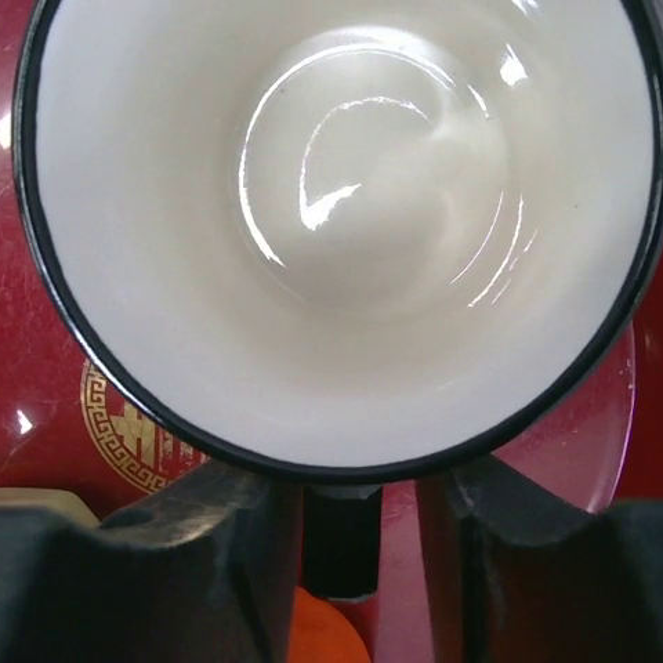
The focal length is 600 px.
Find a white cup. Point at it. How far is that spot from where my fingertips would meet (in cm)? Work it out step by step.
Where the fingertips would meet: at (359, 411), depth ≈ 14.9 cm
White cup: at (343, 185), depth ≈ 9.5 cm
Ahead = object depth - fingertip depth = 9.5 - 14.9 = -5.4 cm
Right of the fingertips ≈ -0.1 cm
Down from the fingertips ≈ -4.2 cm
Straight-line distance = √(ahead² + right² + down²) = √((-5.4)² + (-0.1)² + (-4.2)²) = 6.8 cm
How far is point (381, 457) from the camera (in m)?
0.081
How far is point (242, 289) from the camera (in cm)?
9.3
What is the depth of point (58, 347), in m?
0.188
